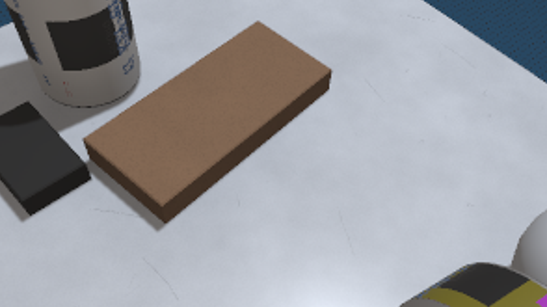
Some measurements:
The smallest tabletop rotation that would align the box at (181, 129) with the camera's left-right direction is 48°.
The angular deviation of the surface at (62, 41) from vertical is 0°.
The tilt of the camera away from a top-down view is 38°.
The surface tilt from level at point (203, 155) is 1°.
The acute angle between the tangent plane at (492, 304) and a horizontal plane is 31°.
